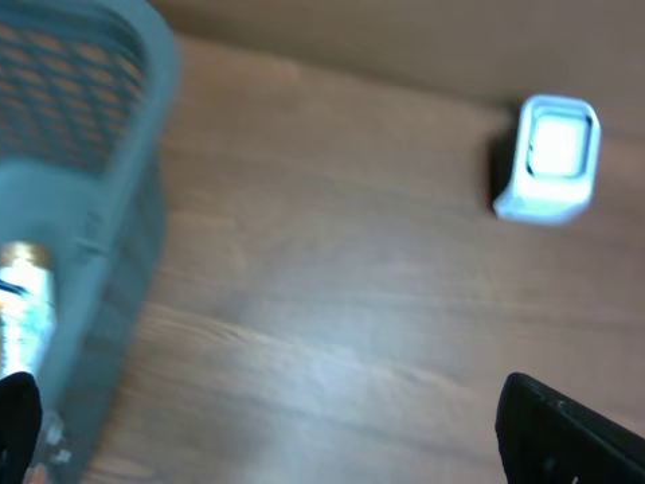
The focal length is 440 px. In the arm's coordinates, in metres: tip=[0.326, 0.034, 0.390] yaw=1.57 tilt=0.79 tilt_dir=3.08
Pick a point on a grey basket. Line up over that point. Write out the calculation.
Grey basket: pixel (4, 94)
Spot straight below the gripper: (234, 395)
Gap right in the picture ≈ -0.221 m
Gap up in the picture ≈ 0.255 m
Picture right, in the arm's axes = (cos(yaw), sin(yaw)) = (cos(1.57), sin(1.57)) = (0.001, 1.000)
Picture up, in the arm's axes = (-sin(yaw), cos(yaw)) = (-1.000, 0.001)
Move = gap right × picture right + gap up × picture up = -0.221 × (0.001, 1.000) + 0.255 × (-1.000, 0.001) = (-0.255, -0.221) m
Target = tip + move = (0.326, 0.034) + (-0.255, -0.221) = (0.071, -0.187) m
Distance to move = √((-0.255)² + (-0.221)²) = 0.337 m
Lined up before the move (within 0.02 m)? 0.337 ≥ 0.02, so no
